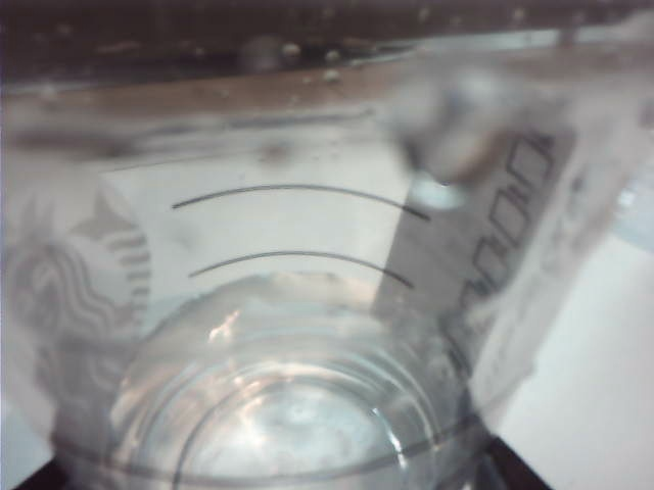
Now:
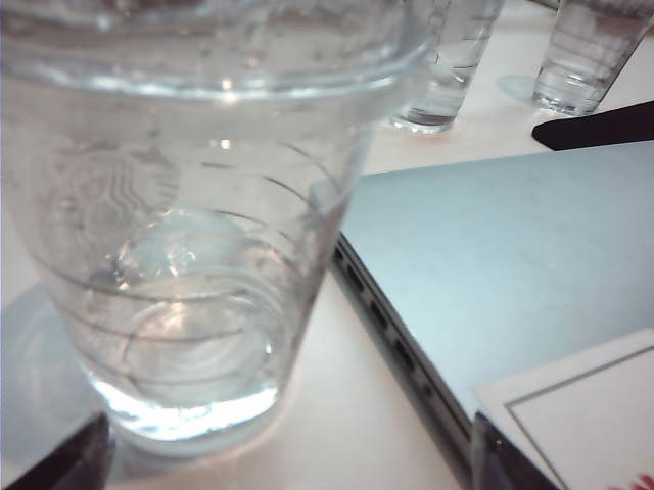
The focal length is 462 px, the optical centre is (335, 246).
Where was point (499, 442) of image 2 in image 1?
on the gripper
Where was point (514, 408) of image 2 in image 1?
out of view
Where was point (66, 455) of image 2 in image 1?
on the gripper
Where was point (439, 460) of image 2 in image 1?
out of view
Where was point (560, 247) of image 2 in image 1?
out of view
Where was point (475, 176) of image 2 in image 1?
out of view
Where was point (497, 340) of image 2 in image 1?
out of view
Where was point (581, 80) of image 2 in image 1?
out of view
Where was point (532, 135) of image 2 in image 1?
out of view
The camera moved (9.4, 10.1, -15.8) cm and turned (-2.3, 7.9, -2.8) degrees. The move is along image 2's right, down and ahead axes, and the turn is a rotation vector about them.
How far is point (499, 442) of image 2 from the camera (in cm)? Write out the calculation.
Same point in image 1: it moves with the camera, so can't triangulate
Estimated depth: about 8.6 cm
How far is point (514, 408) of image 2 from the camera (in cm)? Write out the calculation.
Same point in image 1: out of view, so can't triangulate
Estimated depth: about 15.4 cm
